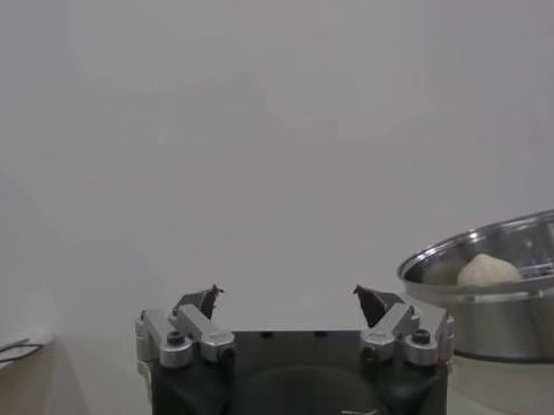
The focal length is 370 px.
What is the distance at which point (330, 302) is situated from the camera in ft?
2.387

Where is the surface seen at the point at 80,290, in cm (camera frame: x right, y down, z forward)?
(-38.8, 16.3, 71.9)

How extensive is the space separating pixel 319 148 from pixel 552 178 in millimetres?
465

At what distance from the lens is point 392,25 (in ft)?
2.311

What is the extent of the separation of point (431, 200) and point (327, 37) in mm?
372

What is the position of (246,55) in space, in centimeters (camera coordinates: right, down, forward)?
(-5.8, -28.7, 70.1)

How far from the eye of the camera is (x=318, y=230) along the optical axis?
720mm

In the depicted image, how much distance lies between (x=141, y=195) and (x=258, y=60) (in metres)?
0.342

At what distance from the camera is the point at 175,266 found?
71.6 cm

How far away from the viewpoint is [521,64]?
2.365ft

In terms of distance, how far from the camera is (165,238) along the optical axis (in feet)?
2.342

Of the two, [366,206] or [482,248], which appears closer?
[482,248]

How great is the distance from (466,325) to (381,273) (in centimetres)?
36.8

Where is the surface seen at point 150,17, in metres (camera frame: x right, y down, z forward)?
(-0.240, -0.361, 0.696)

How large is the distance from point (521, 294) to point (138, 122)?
25.84 inches

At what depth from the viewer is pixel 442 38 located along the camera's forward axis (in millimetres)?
710

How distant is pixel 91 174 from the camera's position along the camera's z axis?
70.9cm

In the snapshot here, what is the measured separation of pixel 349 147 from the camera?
714 millimetres

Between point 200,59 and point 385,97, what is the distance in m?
0.359

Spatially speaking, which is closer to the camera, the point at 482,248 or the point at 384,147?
the point at 482,248

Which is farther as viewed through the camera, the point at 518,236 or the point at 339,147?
the point at 339,147
